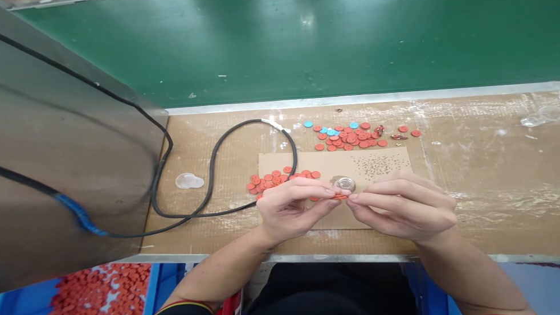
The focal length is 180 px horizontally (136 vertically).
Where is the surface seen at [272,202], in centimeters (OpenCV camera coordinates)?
(-0.7, 6.0, 17.6)

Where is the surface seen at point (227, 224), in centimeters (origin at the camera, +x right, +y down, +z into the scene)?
(-9.9, 16.9, 32.9)

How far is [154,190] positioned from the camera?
0.377 meters

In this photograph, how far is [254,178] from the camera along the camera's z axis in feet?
1.153

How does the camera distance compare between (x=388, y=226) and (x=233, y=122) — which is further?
(x=233, y=122)

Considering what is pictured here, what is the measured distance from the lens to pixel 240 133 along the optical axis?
15.97 inches

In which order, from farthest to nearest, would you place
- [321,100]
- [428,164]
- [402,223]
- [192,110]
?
[192,110] > [321,100] > [428,164] > [402,223]

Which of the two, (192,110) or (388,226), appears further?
(192,110)

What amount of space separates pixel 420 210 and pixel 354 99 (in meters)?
0.348

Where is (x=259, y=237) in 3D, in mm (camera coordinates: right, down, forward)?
(-26, 137, 217)

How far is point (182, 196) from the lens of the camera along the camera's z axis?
37.3 centimetres

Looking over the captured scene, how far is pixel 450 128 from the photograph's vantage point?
328 mm

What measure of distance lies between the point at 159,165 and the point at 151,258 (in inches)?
9.37

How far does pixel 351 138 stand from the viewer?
34.8 cm

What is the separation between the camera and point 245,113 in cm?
42.7

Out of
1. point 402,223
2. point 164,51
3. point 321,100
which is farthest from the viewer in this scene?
point 164,51

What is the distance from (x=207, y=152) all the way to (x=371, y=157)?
33.4 cm

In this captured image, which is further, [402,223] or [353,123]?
[353,123]

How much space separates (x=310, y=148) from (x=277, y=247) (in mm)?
253

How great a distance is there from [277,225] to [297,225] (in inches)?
0.90

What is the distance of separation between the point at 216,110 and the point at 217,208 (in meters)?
0.292

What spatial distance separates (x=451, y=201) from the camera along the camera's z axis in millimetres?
133

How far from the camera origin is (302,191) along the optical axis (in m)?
0.166
